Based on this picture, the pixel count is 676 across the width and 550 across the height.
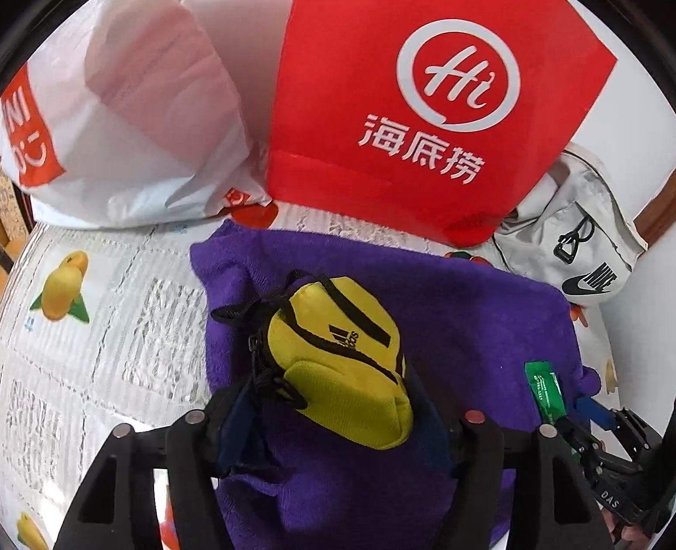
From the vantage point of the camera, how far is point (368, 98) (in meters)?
0.15

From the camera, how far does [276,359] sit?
0.09m

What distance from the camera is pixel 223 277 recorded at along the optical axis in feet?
0.47

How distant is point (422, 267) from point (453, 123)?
0.358ft

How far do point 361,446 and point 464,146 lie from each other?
0.22m

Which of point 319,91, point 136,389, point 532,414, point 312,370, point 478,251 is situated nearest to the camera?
point 312,370

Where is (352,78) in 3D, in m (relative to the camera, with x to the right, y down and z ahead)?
(0.009, -0.126, 0.139)

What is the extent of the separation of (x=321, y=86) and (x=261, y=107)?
0.06m

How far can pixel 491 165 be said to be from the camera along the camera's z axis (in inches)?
6.90

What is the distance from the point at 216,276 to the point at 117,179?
0.10 meters

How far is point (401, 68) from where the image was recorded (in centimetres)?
12.8

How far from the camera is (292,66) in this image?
0.438ft

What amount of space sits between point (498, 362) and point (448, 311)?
69 mm

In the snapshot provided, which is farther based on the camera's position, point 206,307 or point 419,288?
point 419,288

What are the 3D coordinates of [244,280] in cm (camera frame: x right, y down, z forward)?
(-5.2, 0.3, 14.4)

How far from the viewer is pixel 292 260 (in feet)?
0.53

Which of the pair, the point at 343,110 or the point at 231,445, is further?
the point at 343,110

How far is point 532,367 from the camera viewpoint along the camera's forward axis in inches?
8.05

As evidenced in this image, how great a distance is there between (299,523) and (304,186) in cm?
24.5

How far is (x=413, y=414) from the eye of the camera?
0.08 metres

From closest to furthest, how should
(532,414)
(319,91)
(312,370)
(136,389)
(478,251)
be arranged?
(312,370) → (136,389) → (319,91) → (532,414) → (478,251)

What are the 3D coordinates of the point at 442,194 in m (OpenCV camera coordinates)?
(0.087, -0.069, 0.206)

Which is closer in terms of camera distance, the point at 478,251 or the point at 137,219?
the point at 137,219
